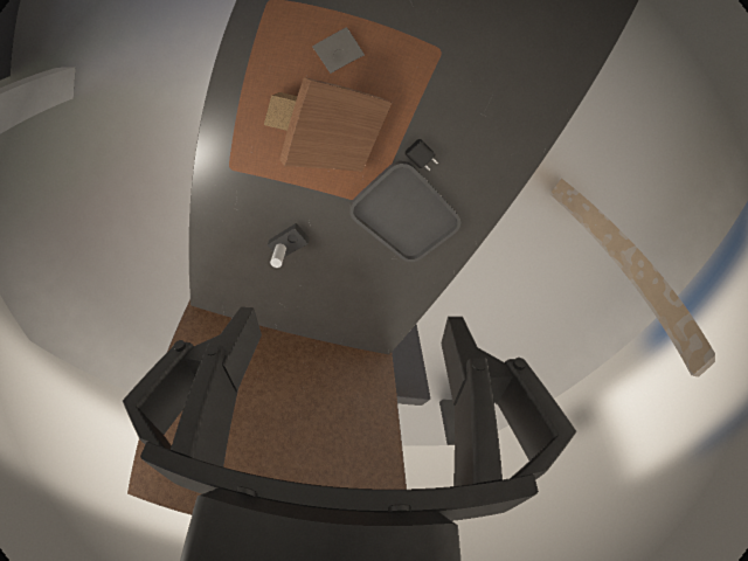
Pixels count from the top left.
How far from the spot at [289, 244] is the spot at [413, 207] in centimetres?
26.9 centimetres
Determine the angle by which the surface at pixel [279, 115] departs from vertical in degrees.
90°
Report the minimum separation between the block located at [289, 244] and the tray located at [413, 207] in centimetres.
10.9 centimetres
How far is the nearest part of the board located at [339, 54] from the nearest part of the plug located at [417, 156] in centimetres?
17.8 centimetres
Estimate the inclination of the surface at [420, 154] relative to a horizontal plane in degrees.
1°
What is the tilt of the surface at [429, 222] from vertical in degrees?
90°
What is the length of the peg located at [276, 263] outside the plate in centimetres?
5.0 centimetres
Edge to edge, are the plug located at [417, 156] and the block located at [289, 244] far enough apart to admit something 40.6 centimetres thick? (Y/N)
N
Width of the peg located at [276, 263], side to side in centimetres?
2.3 centimetres
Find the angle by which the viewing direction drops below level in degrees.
47°
